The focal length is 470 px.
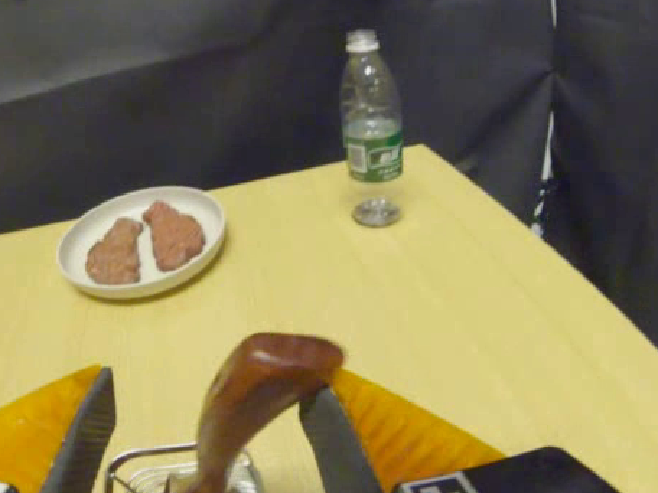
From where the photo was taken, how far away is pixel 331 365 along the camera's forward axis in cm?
13.0

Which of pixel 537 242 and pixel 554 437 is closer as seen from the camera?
pixel 554 437

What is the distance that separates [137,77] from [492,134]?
64.8cm

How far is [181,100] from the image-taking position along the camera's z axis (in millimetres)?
616

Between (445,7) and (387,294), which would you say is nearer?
(387,294)

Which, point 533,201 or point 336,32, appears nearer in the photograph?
point 336,32

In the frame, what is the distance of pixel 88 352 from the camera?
37.0 centimetres

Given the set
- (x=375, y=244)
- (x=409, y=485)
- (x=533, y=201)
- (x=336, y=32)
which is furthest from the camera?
(x=533, y=201)

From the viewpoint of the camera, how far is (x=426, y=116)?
2.527 feet

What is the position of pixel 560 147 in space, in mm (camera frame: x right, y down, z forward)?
(499, -207, 867)

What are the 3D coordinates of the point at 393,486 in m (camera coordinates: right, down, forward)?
(0.018, 0.058, 0.088)

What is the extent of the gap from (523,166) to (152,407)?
85.4 centimetres

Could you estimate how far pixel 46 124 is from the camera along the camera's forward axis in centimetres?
55.9

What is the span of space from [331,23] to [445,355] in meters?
0.555

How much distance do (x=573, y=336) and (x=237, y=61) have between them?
0.583 meters

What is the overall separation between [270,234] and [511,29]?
0.638 m

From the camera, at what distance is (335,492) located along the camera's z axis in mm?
107

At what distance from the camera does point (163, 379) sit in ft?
1.140

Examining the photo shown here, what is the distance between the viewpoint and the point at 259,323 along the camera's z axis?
400 mm

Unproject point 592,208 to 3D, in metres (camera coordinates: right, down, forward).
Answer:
(0.549, -0.064, 0.837)

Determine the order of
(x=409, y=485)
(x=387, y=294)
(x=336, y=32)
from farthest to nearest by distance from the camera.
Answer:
(x=336, y=32)
(x=387, y=294)
(x=409, y=485)

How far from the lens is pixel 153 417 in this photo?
315mm

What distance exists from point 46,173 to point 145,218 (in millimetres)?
224
